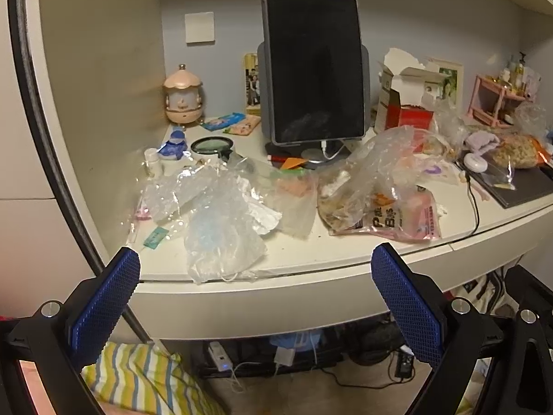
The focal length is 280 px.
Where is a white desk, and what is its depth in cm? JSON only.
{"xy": [350, 252], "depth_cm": 41.7}
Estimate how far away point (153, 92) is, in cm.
65.1
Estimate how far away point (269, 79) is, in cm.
54.2
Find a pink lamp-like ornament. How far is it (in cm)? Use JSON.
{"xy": [183, 95], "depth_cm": 75.5}
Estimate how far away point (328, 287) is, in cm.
40.5
